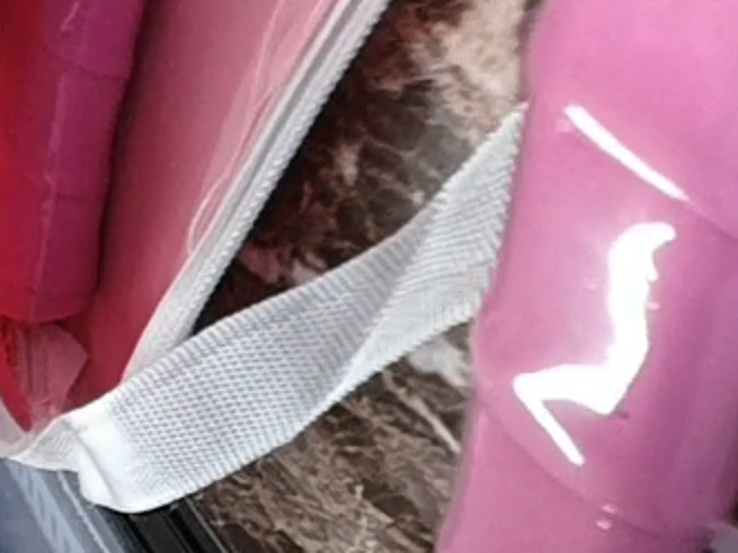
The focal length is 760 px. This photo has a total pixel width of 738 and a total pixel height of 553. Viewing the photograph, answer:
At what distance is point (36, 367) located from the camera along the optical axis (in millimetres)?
134

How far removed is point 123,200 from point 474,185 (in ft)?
0.251

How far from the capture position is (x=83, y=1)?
10.8cm

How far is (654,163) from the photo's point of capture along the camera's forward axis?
0.169 ft

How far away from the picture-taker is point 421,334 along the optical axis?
99 millimetres

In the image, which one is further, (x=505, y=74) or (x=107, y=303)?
(x=107, y=303)

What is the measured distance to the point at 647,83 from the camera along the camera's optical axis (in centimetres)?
5.1

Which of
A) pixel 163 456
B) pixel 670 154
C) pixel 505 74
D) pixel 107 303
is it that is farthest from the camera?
pixel 107 303

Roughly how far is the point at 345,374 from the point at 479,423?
0.128 feet

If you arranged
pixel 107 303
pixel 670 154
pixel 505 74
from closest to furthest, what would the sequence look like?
1. pixel 670 154
2. pixel 505 74
3. pixel 107 303

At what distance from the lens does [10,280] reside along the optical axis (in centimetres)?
12.5

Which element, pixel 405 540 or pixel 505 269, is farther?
pixel 405 540

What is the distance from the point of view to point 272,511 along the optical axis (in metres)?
0.143

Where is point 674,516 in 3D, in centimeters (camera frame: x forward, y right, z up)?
(5.7, 2.5, -2.0)

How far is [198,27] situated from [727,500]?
101mm

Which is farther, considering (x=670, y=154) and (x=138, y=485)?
(x=138, y=485)

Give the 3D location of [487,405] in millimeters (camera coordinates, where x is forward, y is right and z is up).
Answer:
(65, 10, -11)

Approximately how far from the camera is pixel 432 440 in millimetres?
105

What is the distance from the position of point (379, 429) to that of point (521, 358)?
0.056 metres

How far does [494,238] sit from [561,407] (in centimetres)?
3.0

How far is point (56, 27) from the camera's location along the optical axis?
109mm

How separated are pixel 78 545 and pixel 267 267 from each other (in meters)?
0.169

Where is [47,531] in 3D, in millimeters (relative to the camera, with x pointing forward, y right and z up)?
(271, -129, -97)
